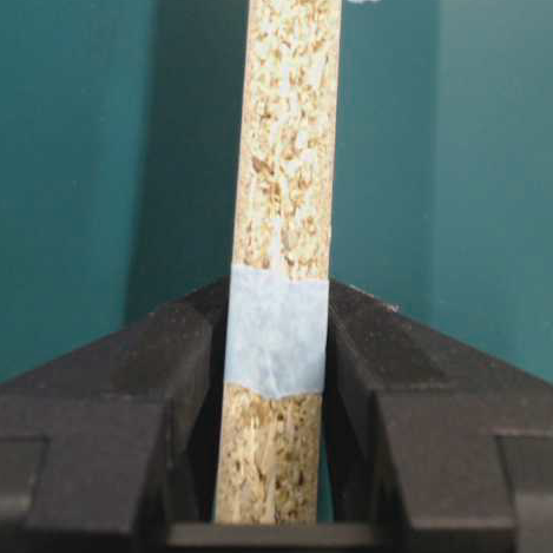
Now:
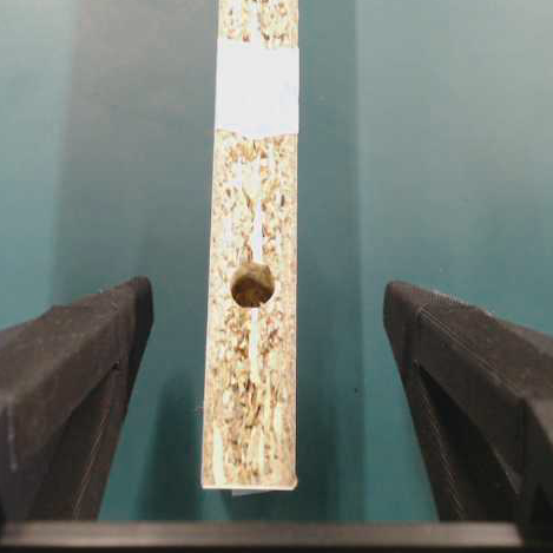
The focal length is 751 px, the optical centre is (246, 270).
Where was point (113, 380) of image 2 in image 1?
on the gripper
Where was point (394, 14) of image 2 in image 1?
out of view
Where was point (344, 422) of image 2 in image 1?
out of view
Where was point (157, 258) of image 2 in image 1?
out of view
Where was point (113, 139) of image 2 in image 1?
out of view
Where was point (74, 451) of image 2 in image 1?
on the gripper
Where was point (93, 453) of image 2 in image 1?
on the gripper
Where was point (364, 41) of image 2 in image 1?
out of view
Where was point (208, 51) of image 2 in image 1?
out of view
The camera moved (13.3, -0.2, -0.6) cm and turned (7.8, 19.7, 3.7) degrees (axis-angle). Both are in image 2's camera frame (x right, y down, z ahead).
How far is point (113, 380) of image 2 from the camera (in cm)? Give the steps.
Match in image 1: it moves with the camera, so can't triangulate
Depth by eye ≈ 13.6 cm
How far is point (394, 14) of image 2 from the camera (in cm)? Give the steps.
Match in image 1: out of view, so can't triangulate
Depth by eye ≈ 20.7 cm
